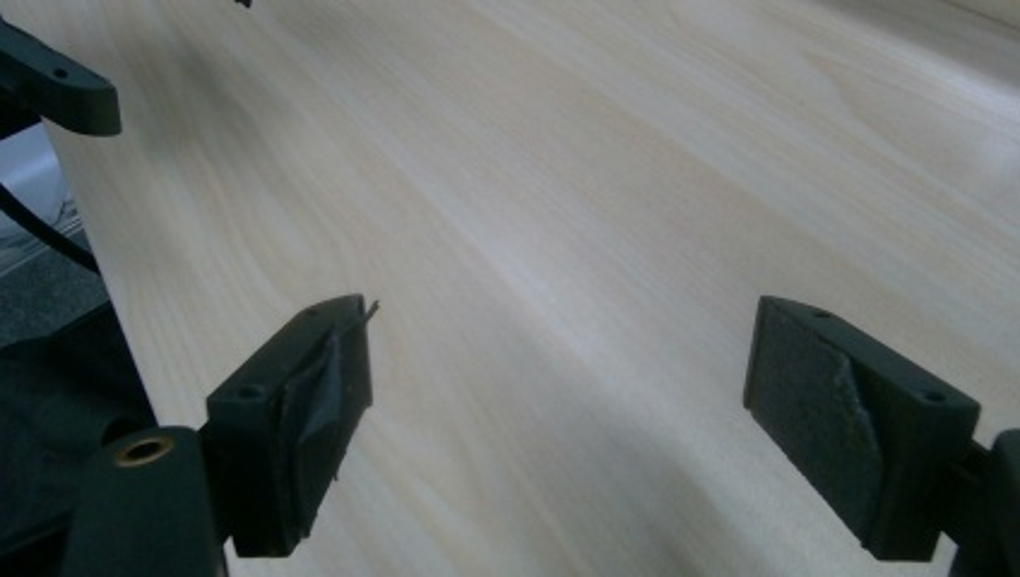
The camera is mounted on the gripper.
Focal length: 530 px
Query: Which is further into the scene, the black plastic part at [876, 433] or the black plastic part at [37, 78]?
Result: Depth comparison of the black plastic part at [876, 433] and the black plastic part at [37, 78]: the farther is the black plastic part at [37, 78].
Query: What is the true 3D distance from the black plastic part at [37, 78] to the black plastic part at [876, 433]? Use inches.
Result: The straight-line distance between the black plastic part at [37, 78] and the black plastic part at [876, 433] is 8.7 inches.
